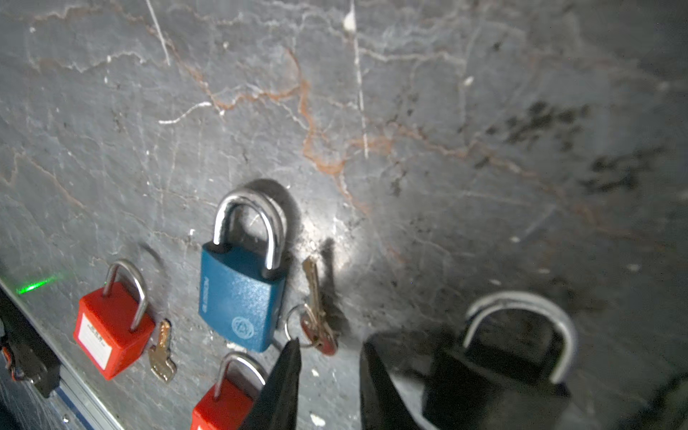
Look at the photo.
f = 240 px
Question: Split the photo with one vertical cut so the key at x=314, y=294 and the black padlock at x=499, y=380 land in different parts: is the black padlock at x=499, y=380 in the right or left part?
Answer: right

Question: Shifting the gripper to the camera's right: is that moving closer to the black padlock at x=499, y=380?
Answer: yes

